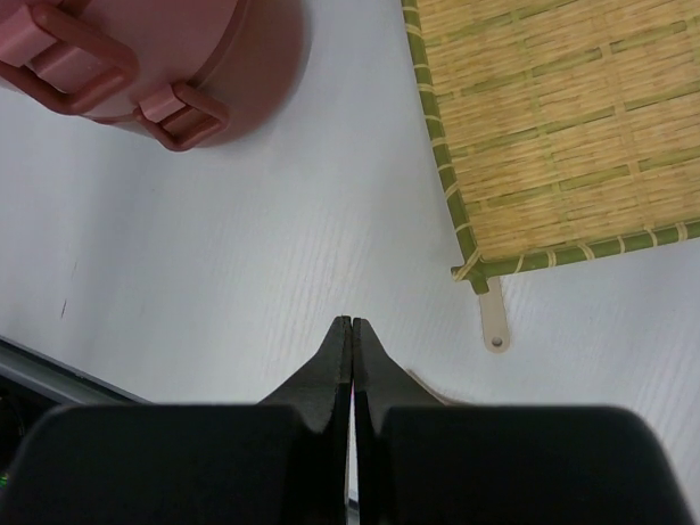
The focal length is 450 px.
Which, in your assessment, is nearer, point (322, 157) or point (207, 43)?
point (207, 43)

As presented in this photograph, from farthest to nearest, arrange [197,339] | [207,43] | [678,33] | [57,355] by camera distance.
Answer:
1. [57,355]
2. [197,339]
3. [678,33]
4. [207,43]

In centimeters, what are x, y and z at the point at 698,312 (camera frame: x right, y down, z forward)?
(19.6, 2.8, 24.4)

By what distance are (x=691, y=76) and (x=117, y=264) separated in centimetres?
38.8

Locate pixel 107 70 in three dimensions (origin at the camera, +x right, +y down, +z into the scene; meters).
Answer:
(-0.090, -0.071, 0.166)

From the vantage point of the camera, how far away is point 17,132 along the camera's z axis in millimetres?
357

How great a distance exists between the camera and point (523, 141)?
260 mm

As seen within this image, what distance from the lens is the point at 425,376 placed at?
11.16 inches

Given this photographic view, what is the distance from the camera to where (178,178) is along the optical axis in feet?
1.059

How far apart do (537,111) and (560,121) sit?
0.047 feet

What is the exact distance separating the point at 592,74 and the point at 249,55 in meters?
0.191

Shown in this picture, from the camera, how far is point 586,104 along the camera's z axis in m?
0.252

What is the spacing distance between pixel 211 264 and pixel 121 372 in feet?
0.380

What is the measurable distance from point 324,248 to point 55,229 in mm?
223

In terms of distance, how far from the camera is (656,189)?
0.243 meters

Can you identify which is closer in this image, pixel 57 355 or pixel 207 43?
pixel 207 43

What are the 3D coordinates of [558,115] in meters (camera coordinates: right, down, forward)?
(0.120, -0.085, 0.256)

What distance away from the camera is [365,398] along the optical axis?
0.271 ft

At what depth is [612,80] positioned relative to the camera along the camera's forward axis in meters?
0.248

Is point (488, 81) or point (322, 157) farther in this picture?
point (322, 157)

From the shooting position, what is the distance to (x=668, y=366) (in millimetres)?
248

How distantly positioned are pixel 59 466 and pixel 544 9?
0.305m

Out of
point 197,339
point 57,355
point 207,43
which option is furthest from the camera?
point 57,355
